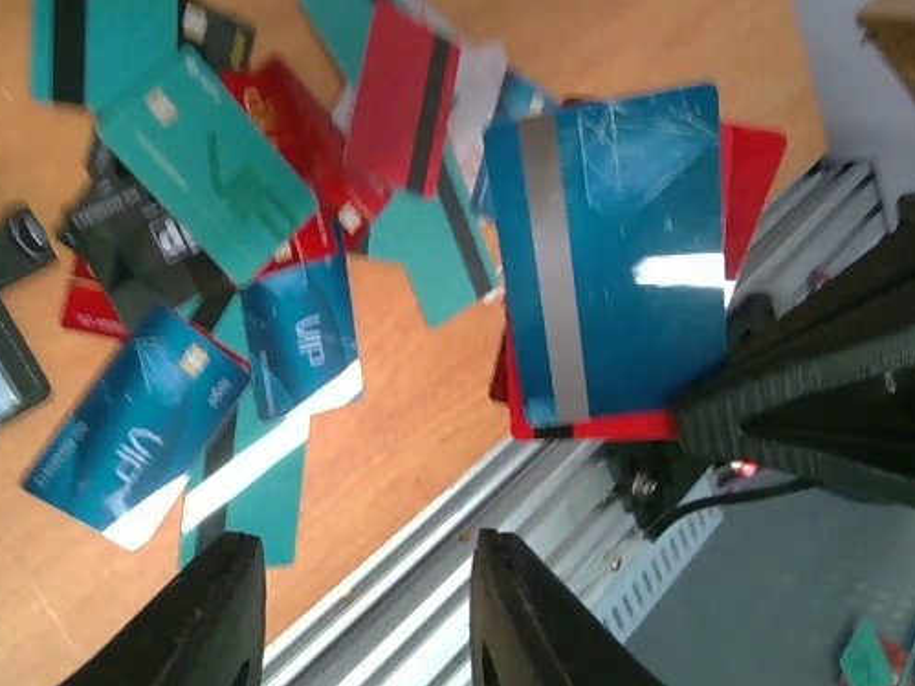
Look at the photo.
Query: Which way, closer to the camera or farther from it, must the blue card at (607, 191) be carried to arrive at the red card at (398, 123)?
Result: farther
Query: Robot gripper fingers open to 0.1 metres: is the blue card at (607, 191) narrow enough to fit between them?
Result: Yes
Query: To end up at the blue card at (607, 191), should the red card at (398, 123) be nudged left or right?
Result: right
